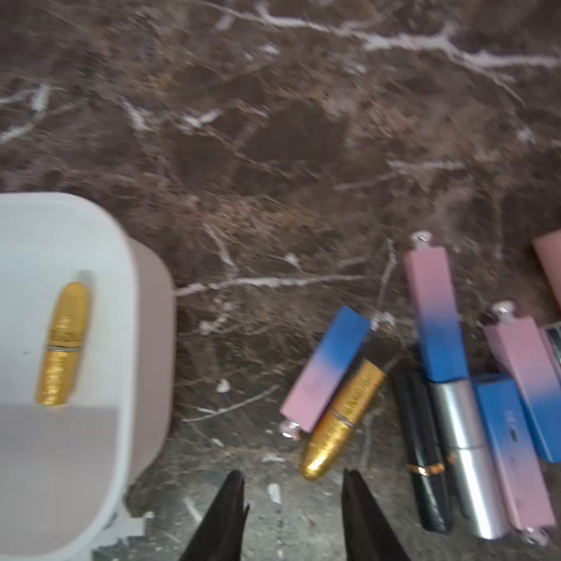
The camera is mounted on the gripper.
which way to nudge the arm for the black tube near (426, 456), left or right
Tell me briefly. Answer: Going by the photo, right.
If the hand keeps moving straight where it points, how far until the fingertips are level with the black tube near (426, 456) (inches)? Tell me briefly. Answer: Roughly 2.0in.
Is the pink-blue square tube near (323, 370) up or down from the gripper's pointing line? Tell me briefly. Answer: Move the gripper down.
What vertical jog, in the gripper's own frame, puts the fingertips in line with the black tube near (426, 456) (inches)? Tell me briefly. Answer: Shift 2.7in down.
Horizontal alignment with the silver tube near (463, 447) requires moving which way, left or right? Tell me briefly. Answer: For the silver tube near (463, 447), it's right.
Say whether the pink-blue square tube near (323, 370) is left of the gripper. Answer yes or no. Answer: No.
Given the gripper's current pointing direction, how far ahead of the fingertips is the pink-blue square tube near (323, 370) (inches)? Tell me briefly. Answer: The pink-blue square tube near (323, 370): 3.1in.
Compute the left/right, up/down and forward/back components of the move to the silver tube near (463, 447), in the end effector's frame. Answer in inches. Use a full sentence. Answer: The gripper should go 3.6in to the right, 2.4in down and 2.0in forward.
